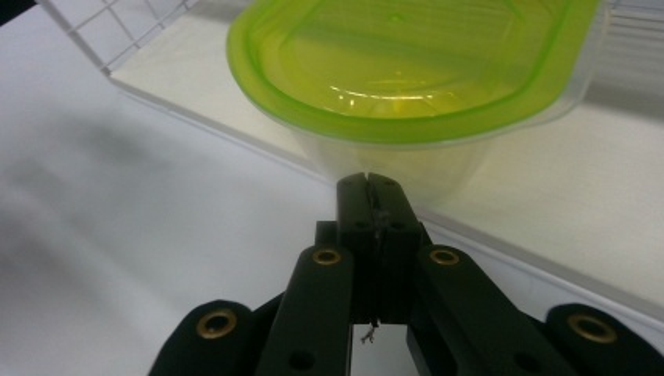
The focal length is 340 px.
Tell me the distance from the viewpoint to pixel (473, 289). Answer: About 63mm
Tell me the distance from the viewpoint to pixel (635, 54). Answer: About 161mm
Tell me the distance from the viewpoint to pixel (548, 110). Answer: About 149mm
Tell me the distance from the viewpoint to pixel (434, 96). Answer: About 161mm
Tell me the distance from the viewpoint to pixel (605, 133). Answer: About 140mm
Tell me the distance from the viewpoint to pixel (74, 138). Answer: About 218mm
